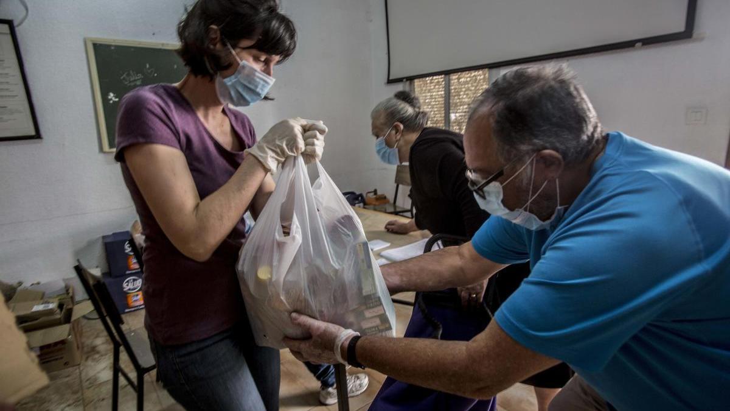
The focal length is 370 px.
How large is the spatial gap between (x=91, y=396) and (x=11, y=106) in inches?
78.7

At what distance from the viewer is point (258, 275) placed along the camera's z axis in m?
0.78

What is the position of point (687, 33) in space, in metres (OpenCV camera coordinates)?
(2.00, -1.07, 2.28)

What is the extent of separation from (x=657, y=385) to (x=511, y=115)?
60 cm

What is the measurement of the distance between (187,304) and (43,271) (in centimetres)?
276

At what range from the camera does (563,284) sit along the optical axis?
0.62 m

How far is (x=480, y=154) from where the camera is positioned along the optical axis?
2.71ft

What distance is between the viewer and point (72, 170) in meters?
2.74

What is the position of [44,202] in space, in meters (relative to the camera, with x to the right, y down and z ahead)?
(-2.32, -0.02, 2.67)

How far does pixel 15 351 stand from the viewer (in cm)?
35

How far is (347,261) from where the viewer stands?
84 cm

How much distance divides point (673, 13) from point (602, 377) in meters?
2.61

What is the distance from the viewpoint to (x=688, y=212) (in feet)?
2.01

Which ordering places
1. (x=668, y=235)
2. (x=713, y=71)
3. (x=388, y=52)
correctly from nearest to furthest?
1. (x=668, y=235)
2. (x=713, y=71)
3. (x=388, y=52)

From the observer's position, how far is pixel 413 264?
1.21 m

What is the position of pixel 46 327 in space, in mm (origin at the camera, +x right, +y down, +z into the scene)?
(-1749, 672, 2025)

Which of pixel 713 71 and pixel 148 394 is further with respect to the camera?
pixel 713 71

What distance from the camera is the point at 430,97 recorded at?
13.4 feet

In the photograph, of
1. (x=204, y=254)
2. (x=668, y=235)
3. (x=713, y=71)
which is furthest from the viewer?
(x=713, y=71)

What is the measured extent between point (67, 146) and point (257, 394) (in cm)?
280

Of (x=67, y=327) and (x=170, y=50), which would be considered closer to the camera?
(x=67, y=327)

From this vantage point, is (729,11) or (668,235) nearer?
(668,235)

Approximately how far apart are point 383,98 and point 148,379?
3.55 m
